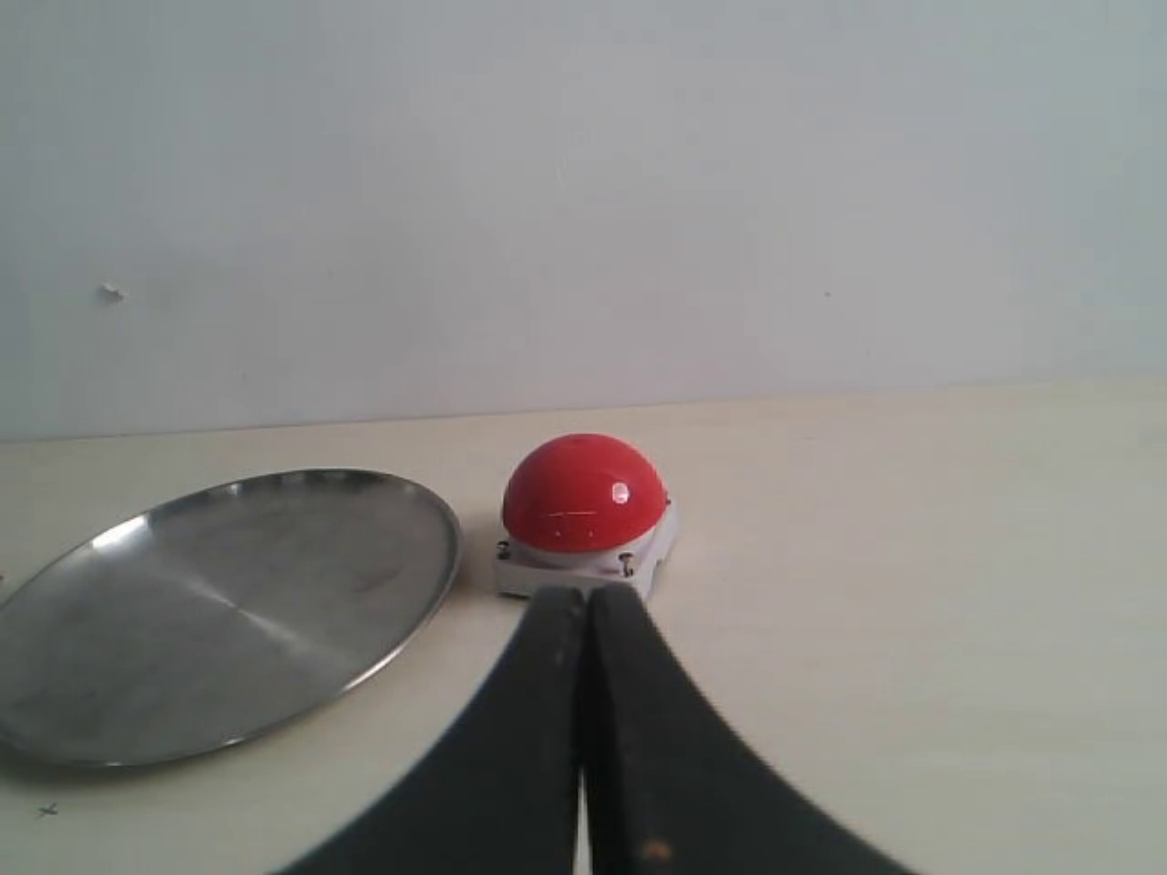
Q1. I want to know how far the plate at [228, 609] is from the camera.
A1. About 50.6cm

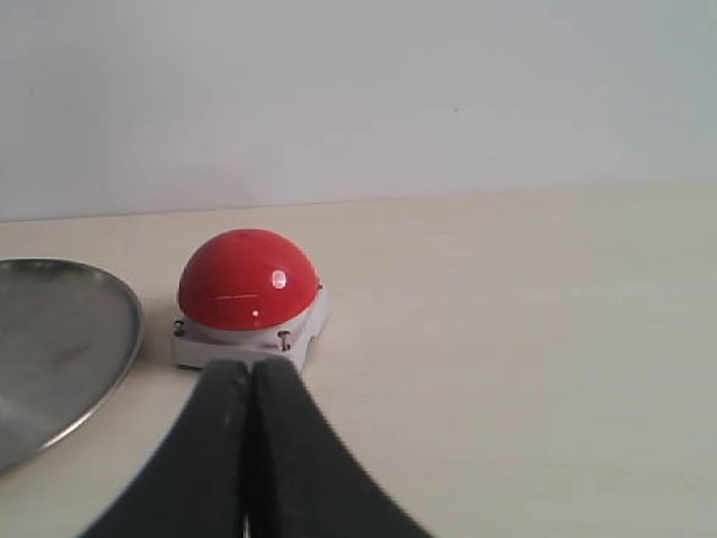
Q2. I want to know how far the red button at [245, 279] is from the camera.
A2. About 46.5cm

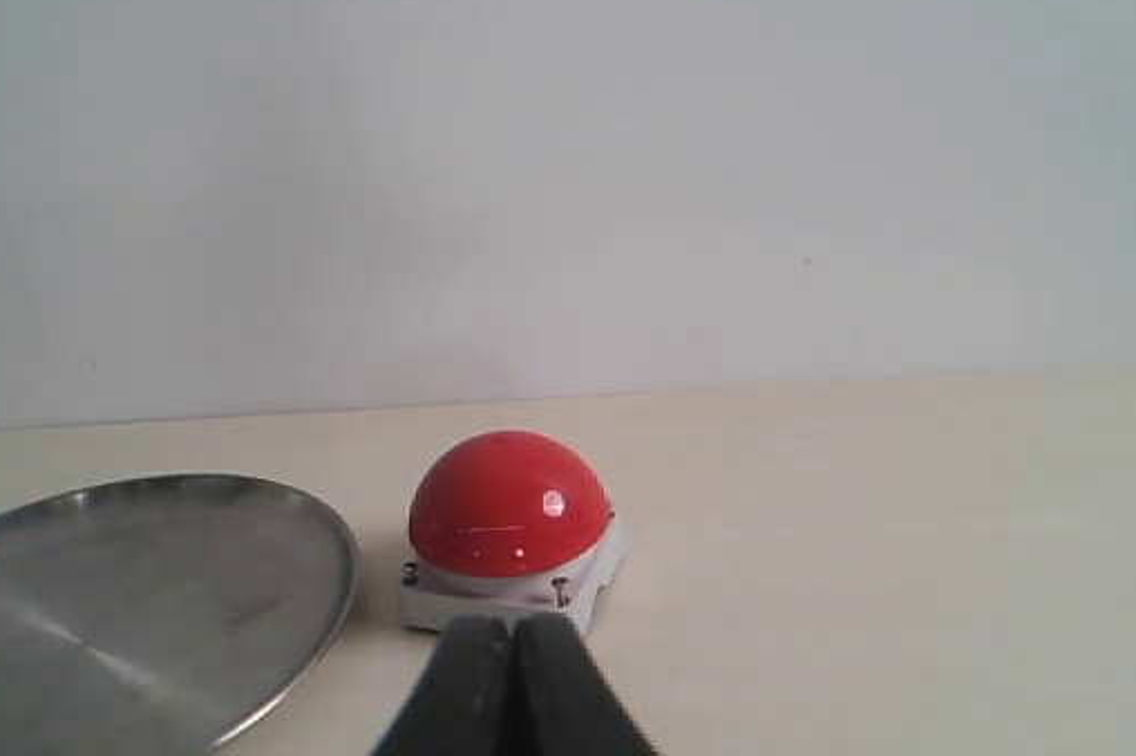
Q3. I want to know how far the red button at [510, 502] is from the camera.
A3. About 46.5cm

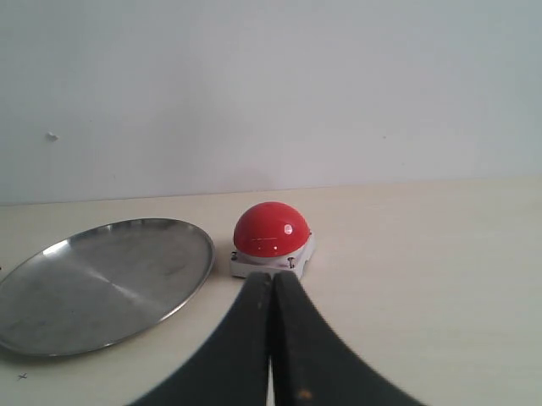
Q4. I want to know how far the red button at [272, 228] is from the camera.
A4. About 46.5cm

